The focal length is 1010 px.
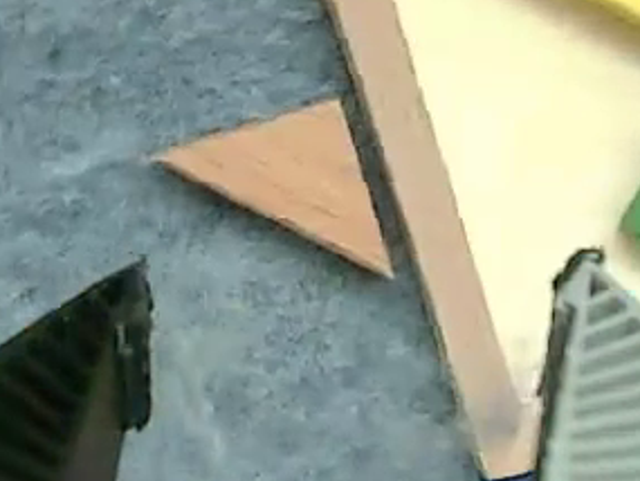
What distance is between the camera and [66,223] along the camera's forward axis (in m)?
0.19

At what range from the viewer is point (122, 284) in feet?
0.40

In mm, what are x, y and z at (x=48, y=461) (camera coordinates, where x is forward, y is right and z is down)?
(96, -26, 21)

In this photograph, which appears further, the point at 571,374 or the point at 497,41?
the point at 497,41

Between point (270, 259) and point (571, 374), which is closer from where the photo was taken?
point (571, 374)

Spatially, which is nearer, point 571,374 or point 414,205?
point 571,374

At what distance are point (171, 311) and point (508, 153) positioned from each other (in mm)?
69

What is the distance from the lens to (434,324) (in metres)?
0.19

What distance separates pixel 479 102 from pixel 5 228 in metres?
0.09

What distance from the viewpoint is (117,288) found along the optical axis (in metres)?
0.12

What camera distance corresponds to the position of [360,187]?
0.18 metres

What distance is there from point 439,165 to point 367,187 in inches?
0.58

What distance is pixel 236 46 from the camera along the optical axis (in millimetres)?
183

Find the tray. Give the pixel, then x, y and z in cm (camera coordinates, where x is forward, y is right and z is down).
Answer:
(398, 91), at (17.9, 1.4, -2.6)

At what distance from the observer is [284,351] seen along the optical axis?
0.20m

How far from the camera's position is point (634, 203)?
19.2 centimetres

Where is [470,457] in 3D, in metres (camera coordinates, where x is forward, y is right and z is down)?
(0.206, 0.029, 0.041)
